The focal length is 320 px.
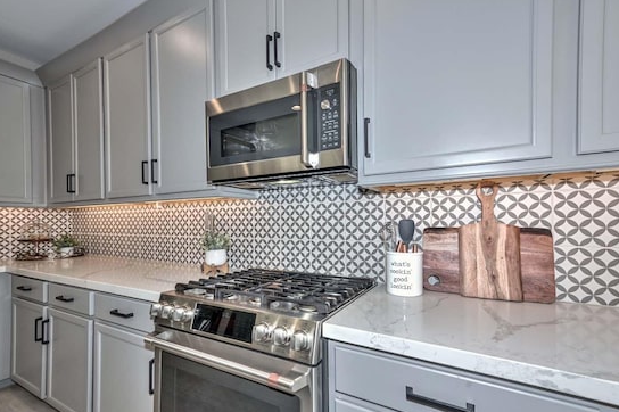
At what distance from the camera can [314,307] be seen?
3.38 ft

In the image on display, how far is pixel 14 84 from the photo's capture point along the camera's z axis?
2.51m

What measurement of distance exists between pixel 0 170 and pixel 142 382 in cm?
215

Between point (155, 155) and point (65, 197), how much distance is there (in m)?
1.16

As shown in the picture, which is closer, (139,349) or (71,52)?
(139,349)

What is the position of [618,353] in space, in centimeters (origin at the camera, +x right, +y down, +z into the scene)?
(69, 33, 72)

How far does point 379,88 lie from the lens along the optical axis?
121 cm

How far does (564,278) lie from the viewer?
3.79ft

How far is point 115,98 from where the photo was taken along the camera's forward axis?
6.92 ft

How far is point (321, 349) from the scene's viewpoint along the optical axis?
95 cm

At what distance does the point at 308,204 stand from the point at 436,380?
1.06 m

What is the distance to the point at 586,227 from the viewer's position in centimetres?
113

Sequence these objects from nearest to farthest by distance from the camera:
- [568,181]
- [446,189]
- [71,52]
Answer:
[568,181] < [446,189] < [71,52]

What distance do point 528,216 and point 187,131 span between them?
163cm

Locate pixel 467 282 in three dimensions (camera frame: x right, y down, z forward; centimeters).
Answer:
(61, 30, 124)

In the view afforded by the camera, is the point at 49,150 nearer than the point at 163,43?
No

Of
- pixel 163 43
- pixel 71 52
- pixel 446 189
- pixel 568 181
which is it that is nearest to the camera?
pixel 568 181

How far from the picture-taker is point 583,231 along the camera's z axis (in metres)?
1.13

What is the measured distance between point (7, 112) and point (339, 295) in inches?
116

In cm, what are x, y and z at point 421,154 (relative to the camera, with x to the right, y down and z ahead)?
(39, -18, 113)

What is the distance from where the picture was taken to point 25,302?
2082mm

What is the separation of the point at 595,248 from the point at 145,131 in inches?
86.8
